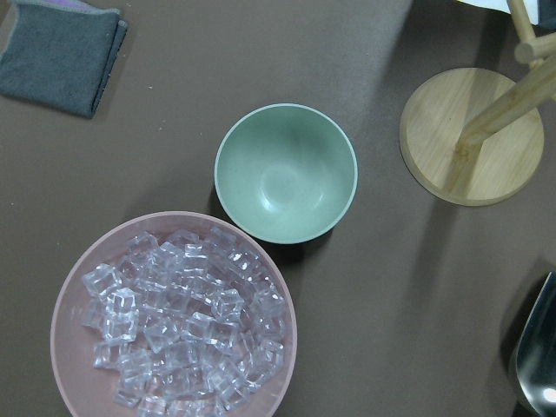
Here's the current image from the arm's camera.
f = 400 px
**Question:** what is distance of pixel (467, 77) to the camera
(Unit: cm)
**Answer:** About 43.3 cm from the camera.

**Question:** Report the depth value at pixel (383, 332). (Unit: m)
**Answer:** Around 0.408 m.

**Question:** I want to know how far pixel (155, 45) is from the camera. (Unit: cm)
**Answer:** 46.1 cm or so.

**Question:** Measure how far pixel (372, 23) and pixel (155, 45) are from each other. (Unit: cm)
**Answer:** Estimated: 25.0 cm.

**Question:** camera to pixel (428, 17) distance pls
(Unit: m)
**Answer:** Pixel (428, 17) sits about 0.457 m away.

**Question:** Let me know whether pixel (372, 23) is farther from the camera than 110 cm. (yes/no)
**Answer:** no

